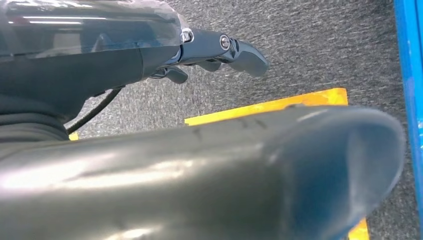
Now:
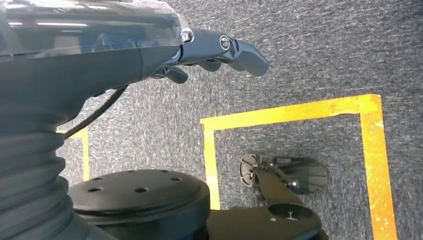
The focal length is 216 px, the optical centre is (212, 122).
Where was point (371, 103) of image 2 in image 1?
[338, 96]
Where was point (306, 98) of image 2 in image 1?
[281, 94]
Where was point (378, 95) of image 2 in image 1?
[344, 89]
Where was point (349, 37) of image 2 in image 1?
[316, 35]
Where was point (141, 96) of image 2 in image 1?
[127, 100]
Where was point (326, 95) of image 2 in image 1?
[299, 91]
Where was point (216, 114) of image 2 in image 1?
[199, 113]
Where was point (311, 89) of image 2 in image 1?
[285, 86]
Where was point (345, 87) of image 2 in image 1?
[315, 82]
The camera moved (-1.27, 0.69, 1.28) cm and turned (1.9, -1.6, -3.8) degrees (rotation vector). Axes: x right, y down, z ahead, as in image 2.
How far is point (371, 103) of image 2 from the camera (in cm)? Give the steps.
Match in image 1: (338, 96)
Lens distortion: small
With the camera's turn undone = (338, 96) rotated by (-1.9, 1.6, 3.8) degrees = (347, 112)
Disparity in x = 347 - 371 = -24 px
Pixels from centre = 347 - 212 = 135 px
Depth = (focal length * move right - pixels from centre * move ahead) / disparity = (216 * (-1.27) - 135 * 1.28) / (-24) = (-274.32 - 172.8) / (-24) = -447.12 / (-24) = 18.6 cm
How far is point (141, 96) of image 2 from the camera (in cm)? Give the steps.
Match in image 1: (127, 100)
Lens distortion: small
With the camera's turn undone = (127, 100) rotated by (-1.9, 1.6, 3.8) degrees = (136, 102)
Disparity in y = 102 - 96 = 6 px, too small to triangulate
Depth: about 31.7 cm
